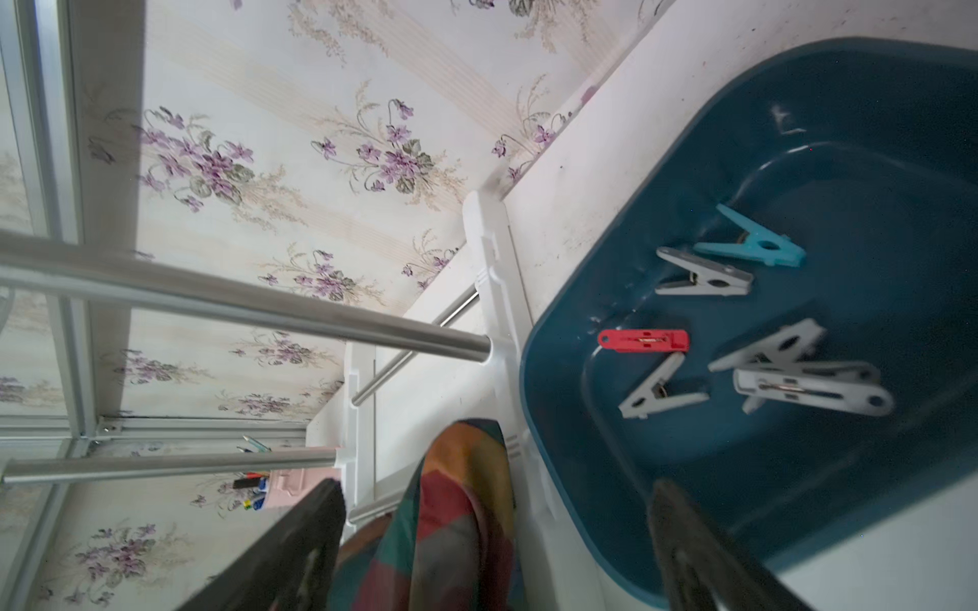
(1) To push the red plastic clothespin off the nearer of the photo's left and right edges, which side of it do I poke, right or left?
Solution: left
(2) If the red plastic clothespin were slid straight up to the top edge of the photo, would it still be in the right half?
Solution: yes
(3) Which direction, left or right, would a camera pan that heads away from the dark teal plastic bin near (846, 212)?
Solution: left
(4) If a hand at the photo's centre reaches for the dark teal plastic bin near (846, 212), does it go right or left?
Solution: right
